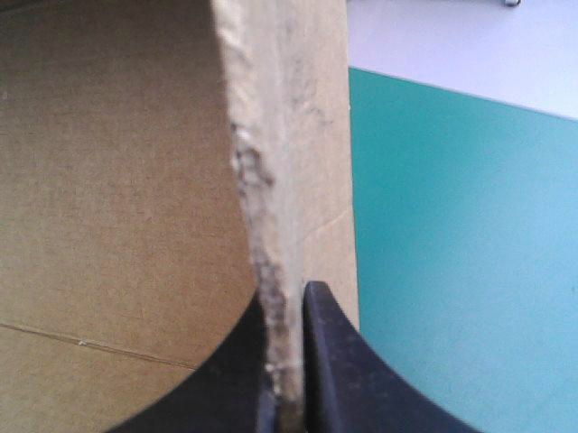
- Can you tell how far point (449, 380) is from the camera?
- 431 millimeters
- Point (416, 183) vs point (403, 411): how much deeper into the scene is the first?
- 507 millimeters
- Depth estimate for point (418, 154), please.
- 597 millimeters
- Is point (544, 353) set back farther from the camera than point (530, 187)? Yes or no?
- no
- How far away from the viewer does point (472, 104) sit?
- 624 millimeters
